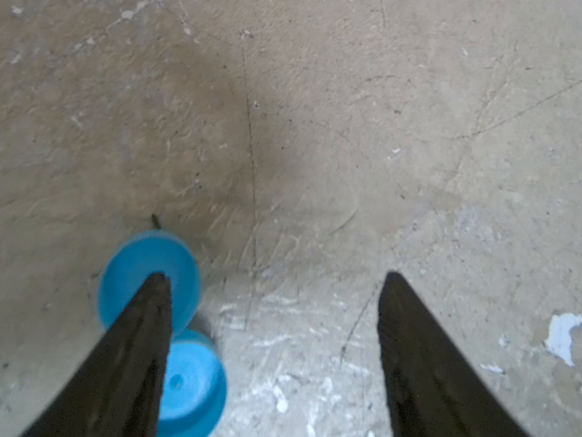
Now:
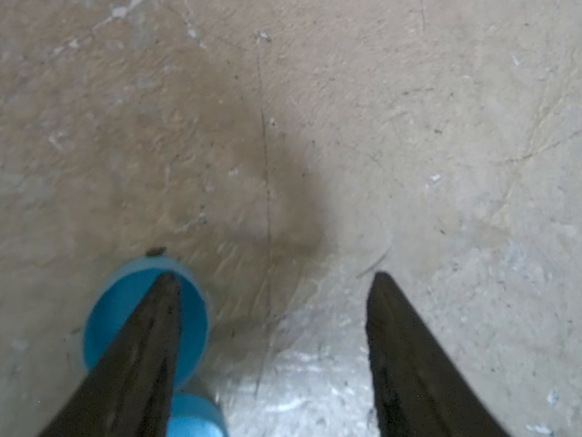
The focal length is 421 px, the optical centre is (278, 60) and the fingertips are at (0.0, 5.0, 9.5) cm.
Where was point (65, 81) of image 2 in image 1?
[83, 71]
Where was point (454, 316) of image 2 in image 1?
[415, 269]
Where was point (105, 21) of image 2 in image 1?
[116, 22]
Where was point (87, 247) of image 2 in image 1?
[103, 207]
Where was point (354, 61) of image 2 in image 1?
[324, 53]
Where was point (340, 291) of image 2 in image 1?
[314, 246]
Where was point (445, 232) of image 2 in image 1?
[405, 197]
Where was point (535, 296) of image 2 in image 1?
[486, 253]
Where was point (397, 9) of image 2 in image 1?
[360, 8]
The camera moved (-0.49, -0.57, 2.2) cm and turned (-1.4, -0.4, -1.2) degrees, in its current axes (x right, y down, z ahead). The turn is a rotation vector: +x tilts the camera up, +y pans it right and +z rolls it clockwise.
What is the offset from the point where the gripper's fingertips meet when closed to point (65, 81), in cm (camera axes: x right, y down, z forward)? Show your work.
Match in image 1: (83, 71)
Lens distortion: small
Without the rotation = (83, 71) rotated by (1.4, 0.4, 1.2) degrees = (87, 57)
Shift in y = 57 - 81 = -24 px
Pixels from centre = 57 - 60 = -3 px
Depth = (focal length * move down - pixels from centre * move ahead) / shift = (421 * (-0.57) - (-3) * 2.2) / (-24) = (-239.97 - (-6.6)) / (-24) = -233.37 / (-24) = 9.7 cm
Right of the camera = (x - centre x) * depth / focal length = (65 - 278) * 9.7 / 421 = -4.9 cm
Down from the camera = (y - centre y) * depth / focal length = (81 - 60) * 9.7 / 421 = 0.5 cm
From the fingertips = (right, down, depth) - fingertips = (-4.9, 0.5, 9.7) - (0.0, 5.0, 9.5) = (-4.9, -4.5, 0.2) cm
Between the fingers? no
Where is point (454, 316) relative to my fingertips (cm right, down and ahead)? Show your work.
Match in image 1: (415, 269)
Lens distortion: small
Without the rotation = (415, 269) rotated by (1.4, 0.4, 1.2) degrees = (412, 260)
Shift in y = 260 - 316 = -56 px
Pixels from centre = 260 - 60 = 200 px
Depth = (focal length * move down - pixels from centre * move ahead) / shift = (421 * (-0.57) - 200 * 2.2) / (-56) = (-239.97 - 440) / (-56) = -679.97 / (-56) = 12.1 cm
Right of the camera: about 5.1 cm
Down from the camera: about 6.9 cm
From the fingertips = (right, down, depth) - fingertips = (5.1, 6.9, 12.1) - (0.0, 5.0, 9.5) = (5.1, 1.9, 2.6) cm
Between the fingers? no
